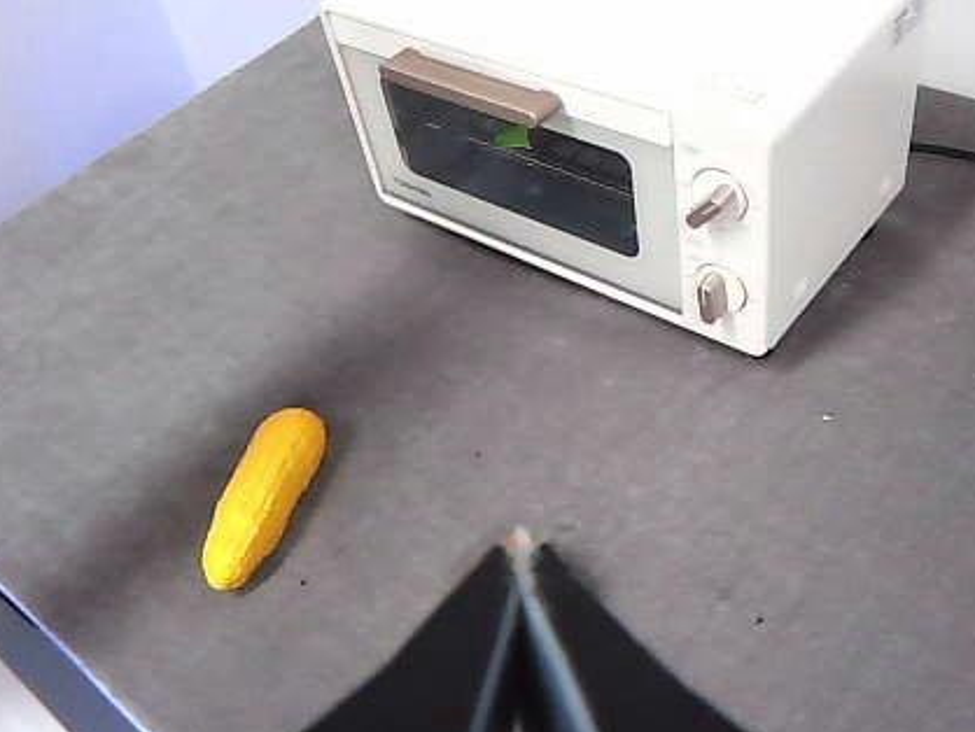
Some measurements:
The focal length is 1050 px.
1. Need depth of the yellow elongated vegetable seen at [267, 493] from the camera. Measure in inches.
26.1 inches
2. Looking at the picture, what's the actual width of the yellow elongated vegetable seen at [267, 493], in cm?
4.7 centimetres
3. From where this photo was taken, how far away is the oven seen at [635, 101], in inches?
24.1 inches
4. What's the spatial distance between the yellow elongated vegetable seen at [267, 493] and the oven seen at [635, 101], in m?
0.330 metres
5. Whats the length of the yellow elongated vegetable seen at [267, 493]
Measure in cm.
13.0 centimetres
